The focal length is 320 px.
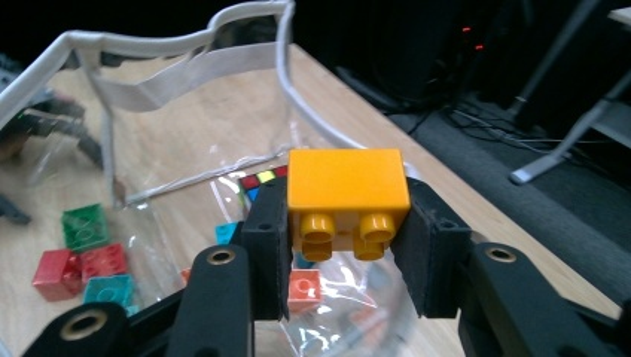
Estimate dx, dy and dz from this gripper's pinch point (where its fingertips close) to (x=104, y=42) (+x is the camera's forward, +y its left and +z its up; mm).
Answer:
(74, 131, 86)

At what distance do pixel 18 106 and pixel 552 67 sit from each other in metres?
2.204

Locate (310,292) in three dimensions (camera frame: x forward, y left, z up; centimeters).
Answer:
(29.0, 0.4, -10.2)

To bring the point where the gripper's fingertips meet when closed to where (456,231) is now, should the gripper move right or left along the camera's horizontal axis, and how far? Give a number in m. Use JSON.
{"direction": "right", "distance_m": 0.020}

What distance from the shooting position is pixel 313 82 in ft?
1.968

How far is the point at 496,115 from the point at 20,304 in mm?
2313

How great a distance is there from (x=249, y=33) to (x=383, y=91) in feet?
5.601

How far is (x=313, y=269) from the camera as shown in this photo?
0.306 meters

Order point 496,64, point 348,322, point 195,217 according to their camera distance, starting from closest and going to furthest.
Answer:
point 348,322, point 195,217, point 496,64

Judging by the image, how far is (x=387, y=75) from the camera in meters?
1.809

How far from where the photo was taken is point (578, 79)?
66.80 inches

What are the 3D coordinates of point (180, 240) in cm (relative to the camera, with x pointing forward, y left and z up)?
(33.0, 13.7, -6.3)

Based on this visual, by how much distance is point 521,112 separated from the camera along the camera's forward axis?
1.950 metres

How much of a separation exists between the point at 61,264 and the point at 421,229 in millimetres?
306

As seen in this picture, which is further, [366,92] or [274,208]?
[366,92]

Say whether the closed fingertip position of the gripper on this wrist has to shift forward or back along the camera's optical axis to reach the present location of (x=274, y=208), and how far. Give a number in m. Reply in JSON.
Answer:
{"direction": "back", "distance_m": 0.036}

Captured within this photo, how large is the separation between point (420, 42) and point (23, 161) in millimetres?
1661

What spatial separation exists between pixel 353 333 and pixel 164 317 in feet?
0.865

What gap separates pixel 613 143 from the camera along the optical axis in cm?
169.8

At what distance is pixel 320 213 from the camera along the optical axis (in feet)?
0.252

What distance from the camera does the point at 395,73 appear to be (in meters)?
1.783

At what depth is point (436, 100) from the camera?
72.34 inches

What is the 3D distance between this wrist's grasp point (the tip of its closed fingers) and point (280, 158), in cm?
33.0

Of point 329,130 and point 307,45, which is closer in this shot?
point 329,130

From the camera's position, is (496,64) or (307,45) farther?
(496,64)

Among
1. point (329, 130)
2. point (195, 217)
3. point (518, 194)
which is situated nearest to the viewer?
point (329, 130)

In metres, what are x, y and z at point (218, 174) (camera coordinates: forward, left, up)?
(0.397, 0.119, 0.005)
